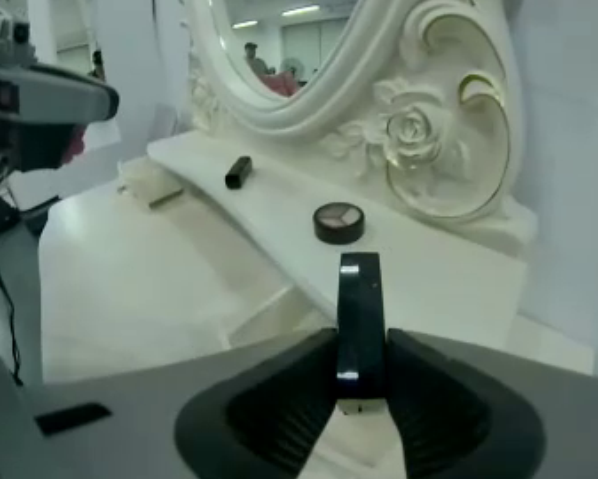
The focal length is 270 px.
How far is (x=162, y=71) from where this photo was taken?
106.4 cm

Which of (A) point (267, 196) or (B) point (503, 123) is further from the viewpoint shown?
(A) point (267, 196)

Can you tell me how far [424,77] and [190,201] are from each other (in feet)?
1.610

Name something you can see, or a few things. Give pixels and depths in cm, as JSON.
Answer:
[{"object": "compact", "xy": [341, 222], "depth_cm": 24.3}, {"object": "tube", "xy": [236, 172], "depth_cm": 35.5}, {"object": "slim black makeup stick", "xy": [359, 318], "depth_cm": 11.4}]

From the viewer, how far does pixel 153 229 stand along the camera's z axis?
0.478 meters

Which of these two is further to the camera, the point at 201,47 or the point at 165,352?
the point at 201,47

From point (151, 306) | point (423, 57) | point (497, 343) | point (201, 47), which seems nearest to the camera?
point (497, 343)

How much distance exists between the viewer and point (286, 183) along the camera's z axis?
35.7cm

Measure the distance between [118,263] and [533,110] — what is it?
0.565 m

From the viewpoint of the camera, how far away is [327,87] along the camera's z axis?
9.89 inches

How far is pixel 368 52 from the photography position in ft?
0.646

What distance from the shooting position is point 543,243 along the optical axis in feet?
0.604

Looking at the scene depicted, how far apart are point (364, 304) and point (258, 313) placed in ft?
0.427

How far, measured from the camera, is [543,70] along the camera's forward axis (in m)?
0.124

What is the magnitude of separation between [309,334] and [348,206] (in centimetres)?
17.6

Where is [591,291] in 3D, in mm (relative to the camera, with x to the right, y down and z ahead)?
(267, 62, 159)

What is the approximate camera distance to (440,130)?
181 millimetres

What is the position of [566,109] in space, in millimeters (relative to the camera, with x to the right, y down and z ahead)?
(199, -96, 123)
